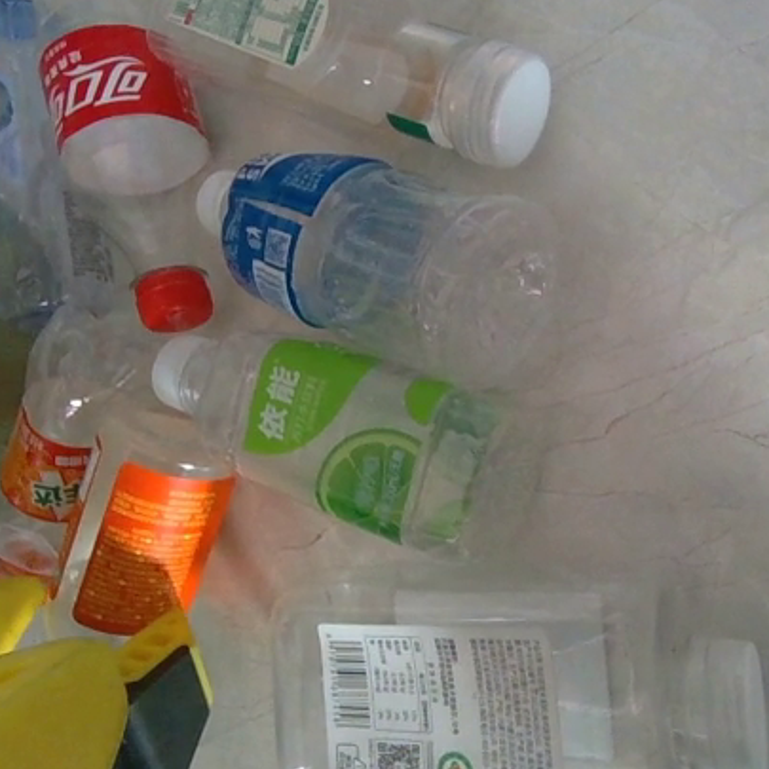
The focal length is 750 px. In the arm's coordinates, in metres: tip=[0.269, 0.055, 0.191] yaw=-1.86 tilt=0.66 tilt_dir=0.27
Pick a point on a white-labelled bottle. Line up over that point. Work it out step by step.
White-labelled bottle: pixel (253, 10)
Going straight down, the gripper lands at: (690, 533)
Error right in the picture ~ -0.140 m
Error up in the picture ~ 0.193 m
Picture right, in the arm's axes = (cos(yaw), sin(yaw)) = (cos(-1.86), sin(-1.86)) = (-0.285, -0.958)
Picture up, in the arm's axes = (-sin(yaw), cos(yaw)) = (0.958, -0.285)
Move = error right * picture right + error up * picture up = -0.140 * (-0.285, -0.958) + 0.193 * (0.958, -0.285) = (0.225, 0.079) m
New position = tip + move = (0.269, 0.055) + (0.225, 0.079) = (0.494, 0.134) m
Length of the move = sqrt(0.225**2 + 0.079**2) = 0.238 m
Already lined up (within 0.02 m)? 0.238 >= 0.02, so no
